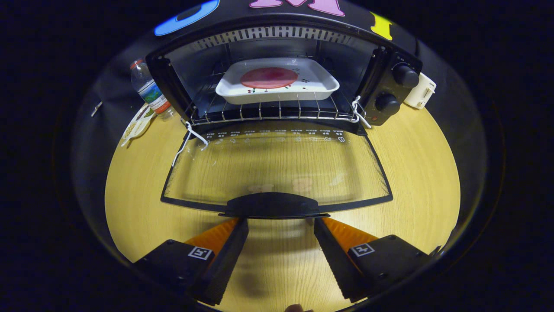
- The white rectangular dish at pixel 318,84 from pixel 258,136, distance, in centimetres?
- Around 11.6 centimetres.
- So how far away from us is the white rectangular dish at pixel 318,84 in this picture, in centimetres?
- I'd say 15.7 centimetres.
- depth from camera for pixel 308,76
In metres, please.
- Its depth is about 0.168 metres.
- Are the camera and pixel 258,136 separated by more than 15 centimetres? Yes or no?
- Yes
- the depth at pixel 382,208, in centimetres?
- I'd say 14.6 centimetres.
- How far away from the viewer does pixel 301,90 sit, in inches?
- Maybe 5.1 inches.
